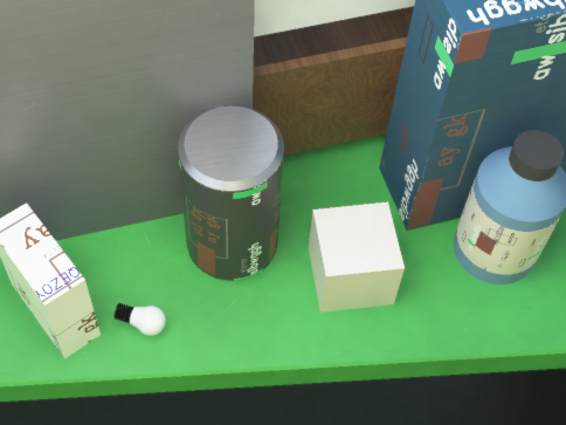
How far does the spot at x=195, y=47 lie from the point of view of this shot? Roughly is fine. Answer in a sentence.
It's 22 in away.

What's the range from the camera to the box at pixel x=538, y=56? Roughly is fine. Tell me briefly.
22 in from the camera.

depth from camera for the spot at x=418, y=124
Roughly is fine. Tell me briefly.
Looks like 24 in.

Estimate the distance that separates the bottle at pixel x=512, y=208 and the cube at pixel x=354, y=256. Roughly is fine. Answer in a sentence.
I get 4 in.

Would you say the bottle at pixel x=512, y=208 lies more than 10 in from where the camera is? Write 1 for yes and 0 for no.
1

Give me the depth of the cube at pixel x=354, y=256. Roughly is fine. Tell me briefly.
Roughly 25 in from the viewpoint.

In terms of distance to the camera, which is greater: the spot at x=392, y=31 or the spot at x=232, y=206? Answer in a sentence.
I'd go with the spot at x=392, y=31.

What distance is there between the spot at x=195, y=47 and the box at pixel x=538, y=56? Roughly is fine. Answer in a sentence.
They're about 8 in apart.

